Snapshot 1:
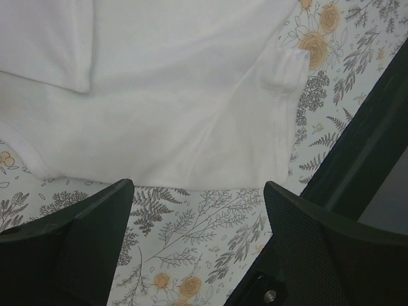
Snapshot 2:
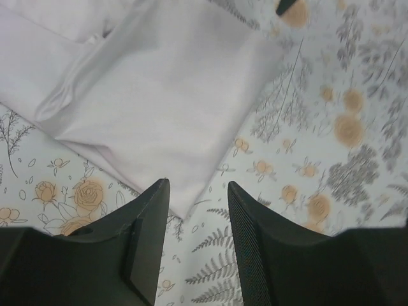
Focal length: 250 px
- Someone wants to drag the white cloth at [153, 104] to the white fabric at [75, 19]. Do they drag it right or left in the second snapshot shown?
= left
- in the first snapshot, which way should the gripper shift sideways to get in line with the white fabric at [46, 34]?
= left
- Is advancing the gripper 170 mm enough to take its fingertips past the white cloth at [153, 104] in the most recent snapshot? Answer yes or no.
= yes
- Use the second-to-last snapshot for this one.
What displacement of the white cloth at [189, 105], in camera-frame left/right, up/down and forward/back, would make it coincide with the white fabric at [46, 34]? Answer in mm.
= 115 left, 48 up, 52 back
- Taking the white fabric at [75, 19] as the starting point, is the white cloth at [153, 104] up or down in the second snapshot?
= down
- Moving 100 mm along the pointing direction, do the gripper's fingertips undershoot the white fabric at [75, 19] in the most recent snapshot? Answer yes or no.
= yes
